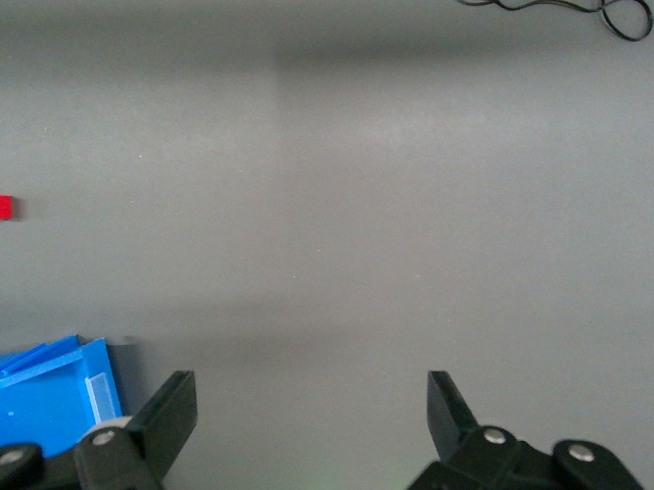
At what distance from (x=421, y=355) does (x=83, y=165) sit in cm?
60.0

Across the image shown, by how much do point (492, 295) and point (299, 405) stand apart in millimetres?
356

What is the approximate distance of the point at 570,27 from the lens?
1.763 feet

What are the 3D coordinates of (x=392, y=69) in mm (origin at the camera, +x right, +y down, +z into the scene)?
(89, -250, 556)

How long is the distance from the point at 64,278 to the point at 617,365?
0.89m

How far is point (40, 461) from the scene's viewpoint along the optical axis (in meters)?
0.10

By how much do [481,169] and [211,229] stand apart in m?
0.41

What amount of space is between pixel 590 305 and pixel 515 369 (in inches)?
5.90

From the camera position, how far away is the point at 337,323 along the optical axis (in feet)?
2.05

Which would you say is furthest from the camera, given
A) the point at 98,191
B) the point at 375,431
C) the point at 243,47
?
the point at 375,431

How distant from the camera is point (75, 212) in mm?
609

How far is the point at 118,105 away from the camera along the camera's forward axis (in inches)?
22.79

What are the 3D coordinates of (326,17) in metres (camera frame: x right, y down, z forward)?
(-0.005, -0.319, 0.547)

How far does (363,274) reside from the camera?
1.999ft

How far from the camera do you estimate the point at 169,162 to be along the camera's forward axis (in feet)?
1.94

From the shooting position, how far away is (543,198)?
579 millimetres

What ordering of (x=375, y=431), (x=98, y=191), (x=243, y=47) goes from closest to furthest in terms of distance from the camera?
(x=243, y=47), (x=98, y=191), (x=375, y=431)

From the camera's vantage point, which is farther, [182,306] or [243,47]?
[182,306]

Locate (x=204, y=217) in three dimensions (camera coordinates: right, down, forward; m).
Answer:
(-0.191, -0.044, 0.603)

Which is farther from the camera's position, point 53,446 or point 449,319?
point 53,446

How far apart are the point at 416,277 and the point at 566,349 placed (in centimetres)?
26.7

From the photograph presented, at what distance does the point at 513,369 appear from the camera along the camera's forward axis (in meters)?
0.63
